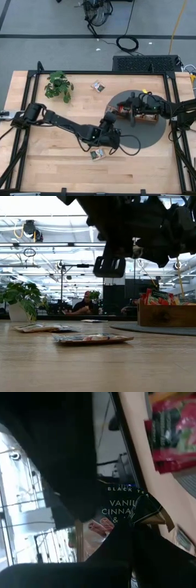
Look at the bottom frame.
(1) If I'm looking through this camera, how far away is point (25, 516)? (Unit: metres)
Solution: About 3.165 metres
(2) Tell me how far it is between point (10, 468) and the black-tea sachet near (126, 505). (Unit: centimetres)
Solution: About 372.9 centimetres
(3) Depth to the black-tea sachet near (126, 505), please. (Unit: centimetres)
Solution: About 9.6 centimetres
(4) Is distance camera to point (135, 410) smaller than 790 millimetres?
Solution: Yes
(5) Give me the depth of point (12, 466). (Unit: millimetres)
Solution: About 3431 millimetres
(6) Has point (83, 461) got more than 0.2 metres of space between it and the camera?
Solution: No
